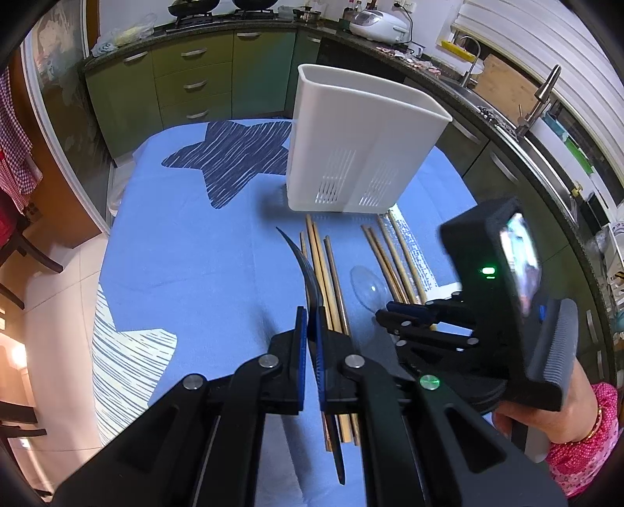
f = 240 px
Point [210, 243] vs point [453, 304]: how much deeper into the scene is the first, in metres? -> 0.072 m.
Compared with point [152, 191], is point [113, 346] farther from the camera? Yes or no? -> No.
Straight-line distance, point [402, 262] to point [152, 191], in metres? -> 0.332 m.
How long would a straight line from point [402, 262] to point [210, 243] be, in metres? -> 0.219 m.
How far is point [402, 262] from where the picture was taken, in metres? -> 0.270 m.
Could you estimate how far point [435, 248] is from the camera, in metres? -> 0.292 m.
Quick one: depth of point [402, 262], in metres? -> 0.270 m.
